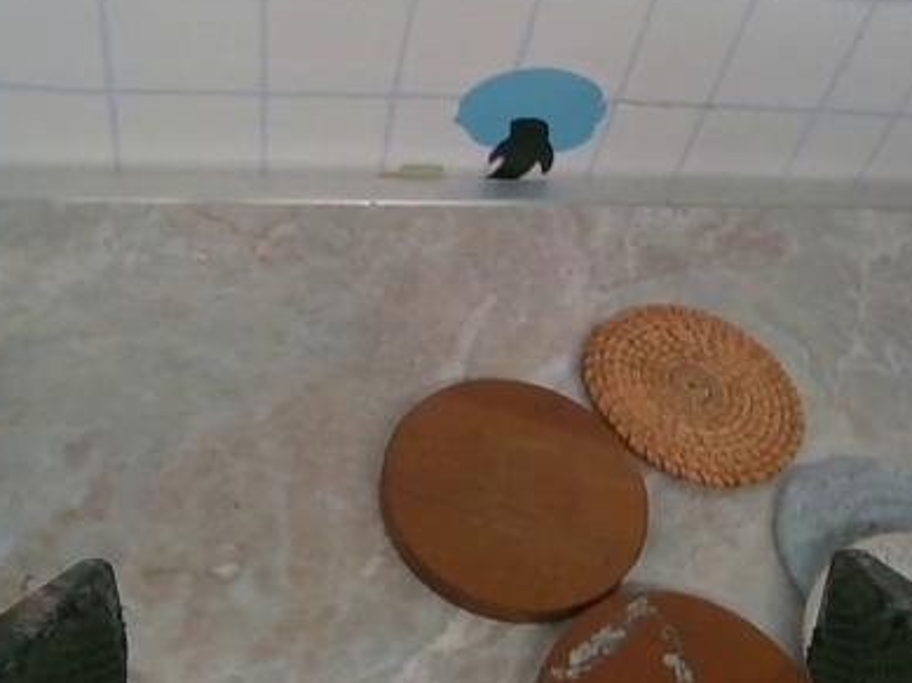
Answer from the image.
### To grab the smooth brown wooden disc from the side while staying clear of the woven rattan round located at (695, 395), approach from its left or right side, camera's view?
Left.

### In a photo editor, should I drag the woven rattan round located at (695, 395) right or left to bring it horizontally closer to the blue-grey round located at (870, 501)?
Right.

### If something were placed exactly halfway between the blue-grey round located at (870, 501) and the smooth brown wooden disc, would it appear to the left of the blue-grey round located at (870, 501)?
Yes.

